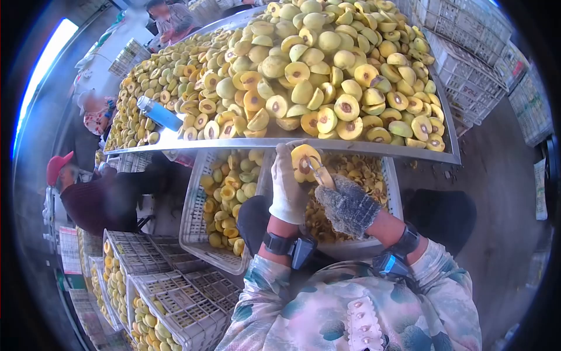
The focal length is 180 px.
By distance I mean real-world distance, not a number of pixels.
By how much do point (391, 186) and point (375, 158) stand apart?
14.9 cm

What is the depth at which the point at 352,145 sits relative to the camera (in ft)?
1.268

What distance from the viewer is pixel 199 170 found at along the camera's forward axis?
0.748m

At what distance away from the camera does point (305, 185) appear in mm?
314

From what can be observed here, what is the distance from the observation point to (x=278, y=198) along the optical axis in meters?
0.308

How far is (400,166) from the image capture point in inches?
28.59

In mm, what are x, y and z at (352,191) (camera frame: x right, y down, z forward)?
(101, 15, 261)

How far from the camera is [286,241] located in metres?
0.312

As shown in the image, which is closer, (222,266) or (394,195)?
(394,195)

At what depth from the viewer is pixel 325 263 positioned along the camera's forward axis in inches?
16.15

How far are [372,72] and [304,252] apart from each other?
0.436 m

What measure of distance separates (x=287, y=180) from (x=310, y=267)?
0.831 ft

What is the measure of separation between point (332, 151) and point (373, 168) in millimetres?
187

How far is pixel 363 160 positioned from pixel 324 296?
0.526m

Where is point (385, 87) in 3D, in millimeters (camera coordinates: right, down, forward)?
(255, -241, 367)

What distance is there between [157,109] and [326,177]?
0.669m

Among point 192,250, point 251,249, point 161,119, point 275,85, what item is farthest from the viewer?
point 192,250

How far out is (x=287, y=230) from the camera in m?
0.310

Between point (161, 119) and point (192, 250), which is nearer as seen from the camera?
point (161, 119)

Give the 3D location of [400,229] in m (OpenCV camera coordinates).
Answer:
(0.178, 0.075, 0.231)

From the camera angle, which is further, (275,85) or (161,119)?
(161,119)

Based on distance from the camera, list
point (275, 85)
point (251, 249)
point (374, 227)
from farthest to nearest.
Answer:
1. point (275, 85)
2. point (251, 249)
3. point (374, 227)

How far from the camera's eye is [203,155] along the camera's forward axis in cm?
76.0
